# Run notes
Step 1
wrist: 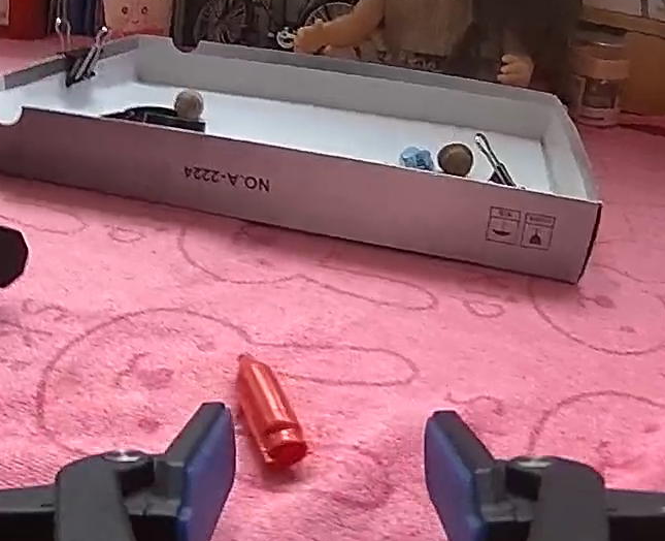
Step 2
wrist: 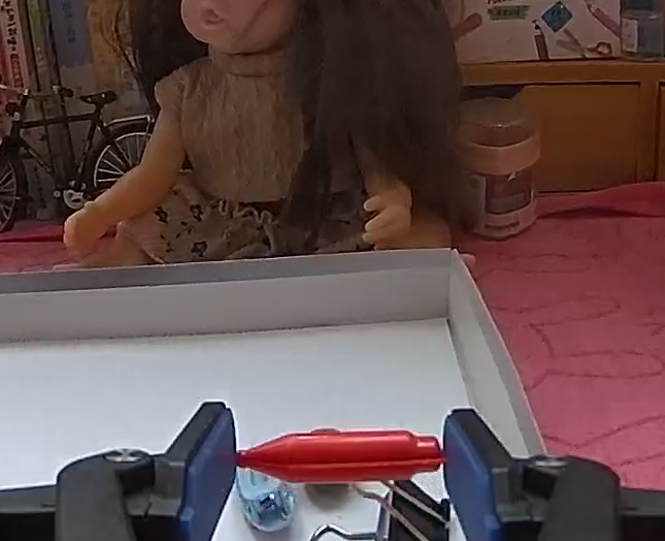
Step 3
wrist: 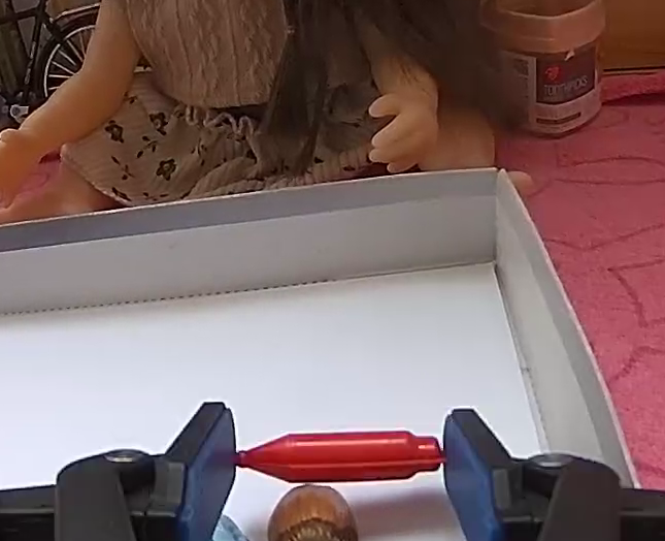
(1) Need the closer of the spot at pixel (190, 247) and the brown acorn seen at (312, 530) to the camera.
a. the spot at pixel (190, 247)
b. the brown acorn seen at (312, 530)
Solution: b
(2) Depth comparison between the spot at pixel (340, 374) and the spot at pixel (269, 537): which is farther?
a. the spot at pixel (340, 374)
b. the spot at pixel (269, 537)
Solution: a
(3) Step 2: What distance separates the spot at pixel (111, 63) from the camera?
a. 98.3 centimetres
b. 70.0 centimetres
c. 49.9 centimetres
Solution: c
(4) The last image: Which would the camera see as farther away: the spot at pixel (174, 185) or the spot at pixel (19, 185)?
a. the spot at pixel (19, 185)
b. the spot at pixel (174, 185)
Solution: b
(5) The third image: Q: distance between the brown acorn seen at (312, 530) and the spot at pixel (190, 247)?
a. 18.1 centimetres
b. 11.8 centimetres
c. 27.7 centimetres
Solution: b
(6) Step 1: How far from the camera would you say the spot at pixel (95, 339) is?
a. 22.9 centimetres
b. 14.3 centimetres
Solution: a
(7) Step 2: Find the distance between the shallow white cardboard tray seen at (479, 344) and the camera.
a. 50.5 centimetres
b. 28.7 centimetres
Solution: b
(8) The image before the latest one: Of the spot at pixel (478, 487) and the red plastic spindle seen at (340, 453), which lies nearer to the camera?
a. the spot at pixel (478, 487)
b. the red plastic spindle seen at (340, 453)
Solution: a
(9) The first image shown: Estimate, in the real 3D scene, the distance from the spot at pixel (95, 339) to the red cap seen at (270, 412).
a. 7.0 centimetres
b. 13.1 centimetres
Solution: a
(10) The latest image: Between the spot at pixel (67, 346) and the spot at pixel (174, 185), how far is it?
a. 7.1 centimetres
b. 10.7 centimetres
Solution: b
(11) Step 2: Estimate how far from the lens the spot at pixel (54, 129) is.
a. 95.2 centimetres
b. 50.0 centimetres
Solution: b
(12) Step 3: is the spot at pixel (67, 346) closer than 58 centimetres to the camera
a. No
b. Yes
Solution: b
